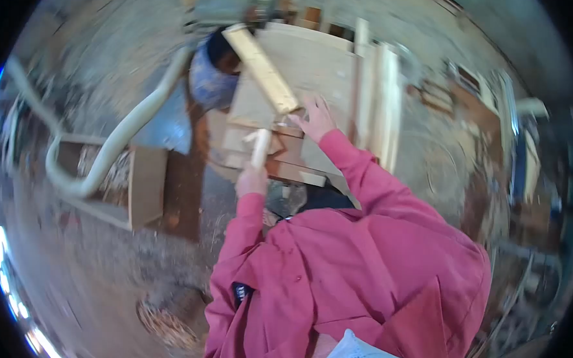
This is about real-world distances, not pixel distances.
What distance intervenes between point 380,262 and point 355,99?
58.0 centimetres

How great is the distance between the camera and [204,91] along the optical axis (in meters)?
0.998

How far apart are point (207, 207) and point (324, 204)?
1.095 m

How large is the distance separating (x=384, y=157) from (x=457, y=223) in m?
1.807

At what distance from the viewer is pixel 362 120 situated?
2.034ft

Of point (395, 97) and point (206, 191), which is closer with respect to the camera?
point (395, 97)

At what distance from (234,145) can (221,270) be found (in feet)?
1.296

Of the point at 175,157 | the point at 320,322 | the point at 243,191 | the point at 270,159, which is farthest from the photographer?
the point at 175,157

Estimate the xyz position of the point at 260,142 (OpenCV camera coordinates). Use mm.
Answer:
(-82, -114, 614)

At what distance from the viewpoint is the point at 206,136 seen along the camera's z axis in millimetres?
1494

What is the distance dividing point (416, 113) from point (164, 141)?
2184mm

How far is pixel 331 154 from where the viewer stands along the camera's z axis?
1.595ft

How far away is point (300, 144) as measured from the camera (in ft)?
2.138

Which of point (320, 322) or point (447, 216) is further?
point (447, 216)

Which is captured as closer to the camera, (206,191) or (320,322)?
(320,322)

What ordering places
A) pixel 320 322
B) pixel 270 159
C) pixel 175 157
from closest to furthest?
pixel 320 322 → pixel 270 159 → pixel 175 157

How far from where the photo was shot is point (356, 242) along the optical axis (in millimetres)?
261

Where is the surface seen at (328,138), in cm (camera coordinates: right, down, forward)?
(10.3, -10.1, 48.5)

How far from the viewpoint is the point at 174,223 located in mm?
1428

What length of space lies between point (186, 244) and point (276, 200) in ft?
2.883

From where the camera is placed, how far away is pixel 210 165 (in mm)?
1502

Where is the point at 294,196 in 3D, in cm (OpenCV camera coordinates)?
(6.0, 13.4, 156.9)

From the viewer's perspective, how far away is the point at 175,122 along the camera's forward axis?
53.95 inches
